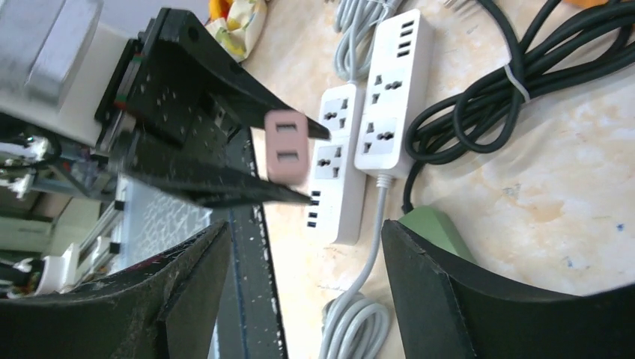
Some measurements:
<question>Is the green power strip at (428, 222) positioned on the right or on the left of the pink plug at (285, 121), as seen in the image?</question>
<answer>Right.</answer>
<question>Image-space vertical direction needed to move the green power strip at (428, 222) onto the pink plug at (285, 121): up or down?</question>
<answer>Up.</answer>
